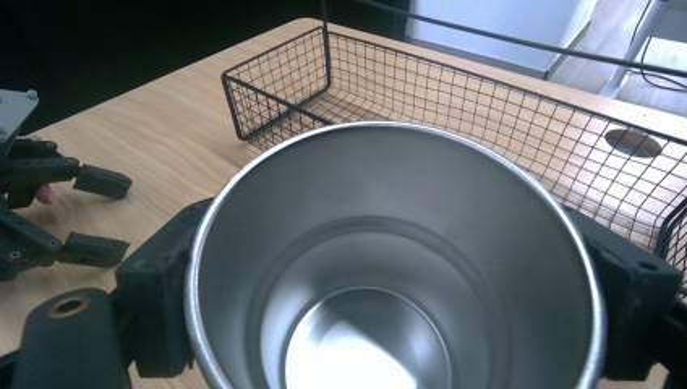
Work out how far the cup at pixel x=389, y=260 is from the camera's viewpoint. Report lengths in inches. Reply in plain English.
I'd say 4.7 inches.
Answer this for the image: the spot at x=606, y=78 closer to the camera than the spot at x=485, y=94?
No.
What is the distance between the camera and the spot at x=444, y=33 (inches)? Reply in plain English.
The spot at x=444, y=33 sits about 73.2 inches away.
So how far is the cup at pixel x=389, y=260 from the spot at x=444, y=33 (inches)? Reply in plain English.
Somewhere around 79.4 inches.
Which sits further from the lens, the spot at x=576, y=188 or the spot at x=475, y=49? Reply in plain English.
It's the spot at x=475, y=49.
